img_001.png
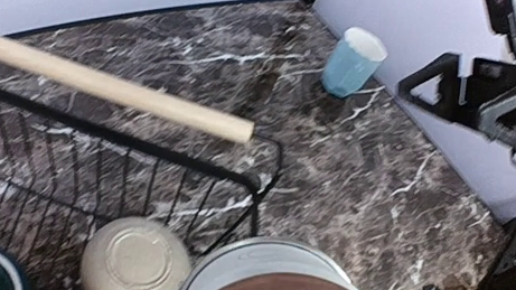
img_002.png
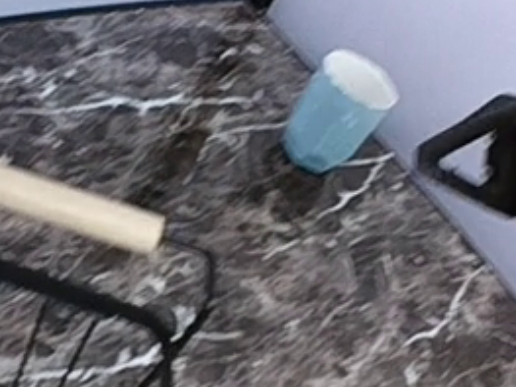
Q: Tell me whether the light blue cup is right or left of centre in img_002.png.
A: right
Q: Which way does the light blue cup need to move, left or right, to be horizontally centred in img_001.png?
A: left
